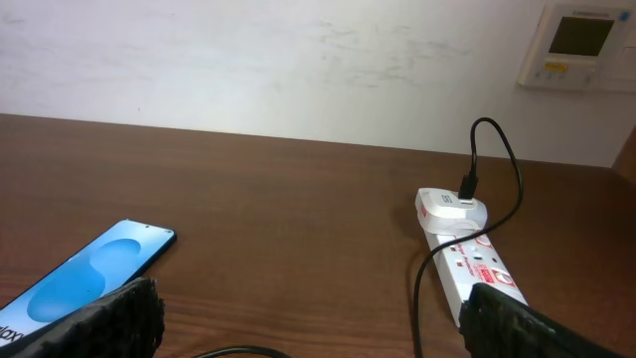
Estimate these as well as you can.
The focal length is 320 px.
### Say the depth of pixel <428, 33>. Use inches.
21

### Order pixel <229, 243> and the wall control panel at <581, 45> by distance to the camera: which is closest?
pixel <229, 243>

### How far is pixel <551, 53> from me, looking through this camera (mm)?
516

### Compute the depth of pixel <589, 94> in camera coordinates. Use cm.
56

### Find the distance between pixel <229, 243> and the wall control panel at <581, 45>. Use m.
0.61

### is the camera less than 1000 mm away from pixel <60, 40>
yes

